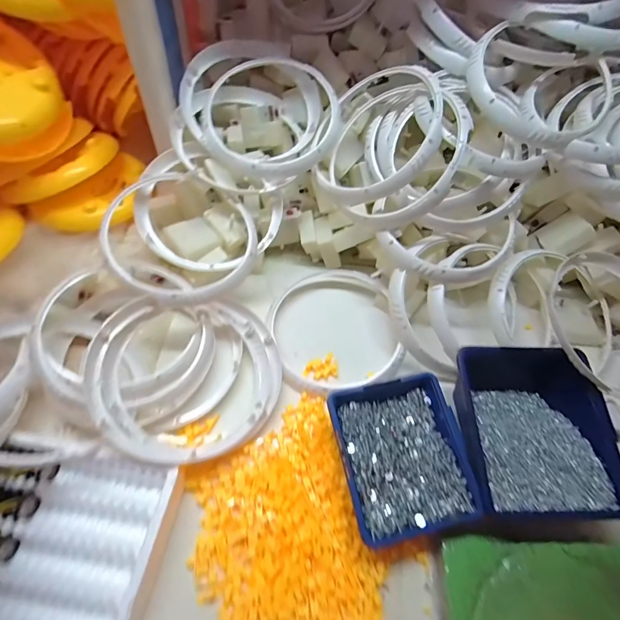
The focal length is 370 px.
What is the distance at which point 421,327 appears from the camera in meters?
0.490

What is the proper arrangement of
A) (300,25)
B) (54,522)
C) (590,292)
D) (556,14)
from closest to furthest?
1. (54,522)
2. (556,14)
3. (590,292)
4. (300,25)

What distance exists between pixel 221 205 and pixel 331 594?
1.459ft

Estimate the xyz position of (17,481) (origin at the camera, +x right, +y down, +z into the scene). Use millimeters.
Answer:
(-277, 162, 349)

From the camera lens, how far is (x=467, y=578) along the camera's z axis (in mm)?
331

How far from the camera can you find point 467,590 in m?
0.326

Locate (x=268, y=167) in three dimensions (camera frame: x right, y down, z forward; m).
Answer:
(-0.054, -0.182, 0.472)

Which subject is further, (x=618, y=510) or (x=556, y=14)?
(x=556, y=14)

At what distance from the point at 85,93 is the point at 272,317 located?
47.8 centimetres

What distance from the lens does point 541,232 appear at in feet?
1.817

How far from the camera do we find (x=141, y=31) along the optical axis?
0.392 metres

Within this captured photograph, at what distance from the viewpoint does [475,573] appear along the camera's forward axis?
13.13 inches

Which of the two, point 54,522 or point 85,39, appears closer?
point 54,522

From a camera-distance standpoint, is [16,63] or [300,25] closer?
[16,63]

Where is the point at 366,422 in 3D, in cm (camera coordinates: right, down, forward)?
(5.8, 11.6, 37.9)

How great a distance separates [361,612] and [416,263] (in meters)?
0.349

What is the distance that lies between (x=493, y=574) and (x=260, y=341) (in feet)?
1.064

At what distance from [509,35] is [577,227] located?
30.3cm

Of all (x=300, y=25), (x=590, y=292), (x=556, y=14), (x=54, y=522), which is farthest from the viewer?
(x=300, y=25)

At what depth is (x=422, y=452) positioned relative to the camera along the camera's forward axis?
0.368m

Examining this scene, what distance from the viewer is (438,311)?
436mm

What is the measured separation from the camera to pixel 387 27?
57.0 centimetres

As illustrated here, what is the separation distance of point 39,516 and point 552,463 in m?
0.495
